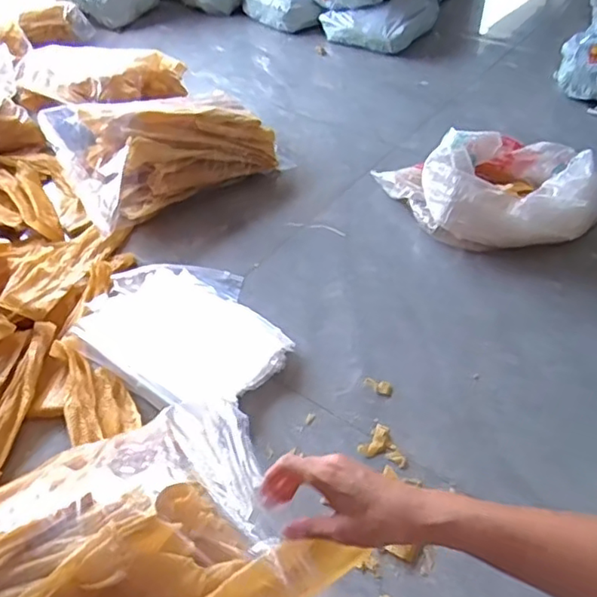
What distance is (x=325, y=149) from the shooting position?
1.528m

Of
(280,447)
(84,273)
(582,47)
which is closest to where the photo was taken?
(280,447)

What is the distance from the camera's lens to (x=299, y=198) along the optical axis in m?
1.407

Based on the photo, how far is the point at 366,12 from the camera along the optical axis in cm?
194.8

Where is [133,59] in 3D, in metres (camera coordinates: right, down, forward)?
(-0.424, -0.616, 1.535)

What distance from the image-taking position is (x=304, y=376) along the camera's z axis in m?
1.018

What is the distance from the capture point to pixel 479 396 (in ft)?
3.272

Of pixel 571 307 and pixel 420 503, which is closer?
pixel 420 503

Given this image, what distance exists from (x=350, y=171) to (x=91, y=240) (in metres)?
0.627

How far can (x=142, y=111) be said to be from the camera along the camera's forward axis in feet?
4.421

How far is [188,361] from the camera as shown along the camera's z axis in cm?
102.8

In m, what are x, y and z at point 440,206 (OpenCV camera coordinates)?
(0.288, -0.187, 1.209)

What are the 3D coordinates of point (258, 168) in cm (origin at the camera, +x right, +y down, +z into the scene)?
(-9.3, -30.7, 140.9)

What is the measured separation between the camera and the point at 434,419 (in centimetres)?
96.5

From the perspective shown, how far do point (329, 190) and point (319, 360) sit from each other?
1.710 feet

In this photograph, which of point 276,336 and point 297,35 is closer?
point 276,336

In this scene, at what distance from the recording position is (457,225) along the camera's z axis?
3.937 ft

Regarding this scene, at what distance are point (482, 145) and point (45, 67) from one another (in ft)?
3.701

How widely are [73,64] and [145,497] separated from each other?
137.2cm

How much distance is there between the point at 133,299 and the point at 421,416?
0.578m

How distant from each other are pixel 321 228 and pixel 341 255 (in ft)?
0.356

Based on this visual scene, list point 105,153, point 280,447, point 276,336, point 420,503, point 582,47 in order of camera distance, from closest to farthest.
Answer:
point 420,503, point 280,447, point 276,336, point 105,153, point 582,47

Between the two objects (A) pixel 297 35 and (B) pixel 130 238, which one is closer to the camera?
(B) pixel 130 238
